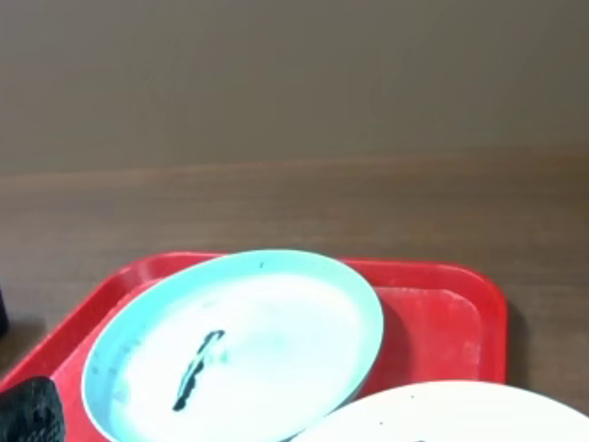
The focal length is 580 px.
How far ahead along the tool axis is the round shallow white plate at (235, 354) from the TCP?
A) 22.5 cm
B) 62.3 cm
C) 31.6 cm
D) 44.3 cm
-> A
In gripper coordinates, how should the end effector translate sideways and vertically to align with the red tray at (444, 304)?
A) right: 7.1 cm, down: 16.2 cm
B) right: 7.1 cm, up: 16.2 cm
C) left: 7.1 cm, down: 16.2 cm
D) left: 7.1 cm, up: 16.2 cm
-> A
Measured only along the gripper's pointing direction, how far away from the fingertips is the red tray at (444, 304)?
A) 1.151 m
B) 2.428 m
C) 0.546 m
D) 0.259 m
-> D
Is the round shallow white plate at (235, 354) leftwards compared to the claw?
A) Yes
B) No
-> A
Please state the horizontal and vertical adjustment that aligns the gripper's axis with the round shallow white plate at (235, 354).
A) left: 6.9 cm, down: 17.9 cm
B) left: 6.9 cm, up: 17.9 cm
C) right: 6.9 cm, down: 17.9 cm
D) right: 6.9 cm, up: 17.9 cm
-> A
